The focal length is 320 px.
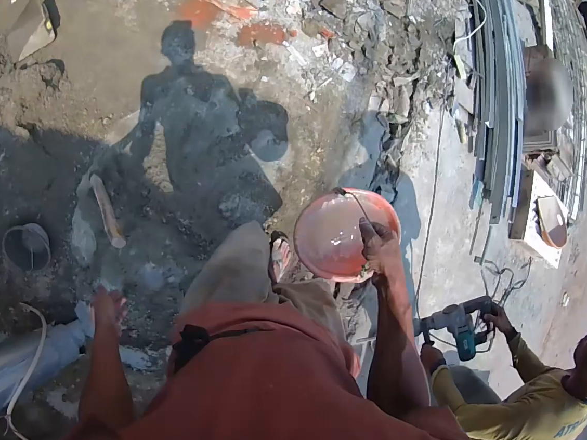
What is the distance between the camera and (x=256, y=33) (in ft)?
4.541

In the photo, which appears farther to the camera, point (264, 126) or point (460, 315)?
point (264, 126)

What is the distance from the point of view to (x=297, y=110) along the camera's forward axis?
56.13 inches

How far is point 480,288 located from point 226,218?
158.1 centimetres

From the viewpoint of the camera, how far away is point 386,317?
481mm

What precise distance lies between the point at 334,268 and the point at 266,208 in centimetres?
71.5

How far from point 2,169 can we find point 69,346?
32.59 inches

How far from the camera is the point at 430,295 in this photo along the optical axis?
159.4cm

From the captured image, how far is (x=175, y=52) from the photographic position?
1349 millimetres

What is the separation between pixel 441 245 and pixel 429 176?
367 mm

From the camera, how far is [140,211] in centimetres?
110.8

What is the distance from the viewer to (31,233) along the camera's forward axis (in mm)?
1008

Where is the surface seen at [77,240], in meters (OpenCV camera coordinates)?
(-0.957, 0.106, 1.201)

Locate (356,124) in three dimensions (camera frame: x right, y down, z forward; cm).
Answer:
(30.3, -44.5, 144.8)

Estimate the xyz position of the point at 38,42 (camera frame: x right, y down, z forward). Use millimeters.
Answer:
(-1286, -918, 1064)

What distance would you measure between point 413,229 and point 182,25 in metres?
1.557

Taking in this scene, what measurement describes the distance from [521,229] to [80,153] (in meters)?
2.505

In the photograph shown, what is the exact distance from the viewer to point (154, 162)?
1.206 metres

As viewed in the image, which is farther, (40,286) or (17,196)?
(40,286)

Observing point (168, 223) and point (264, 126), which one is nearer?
point (168, 223)

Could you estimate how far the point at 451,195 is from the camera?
162.0 cm
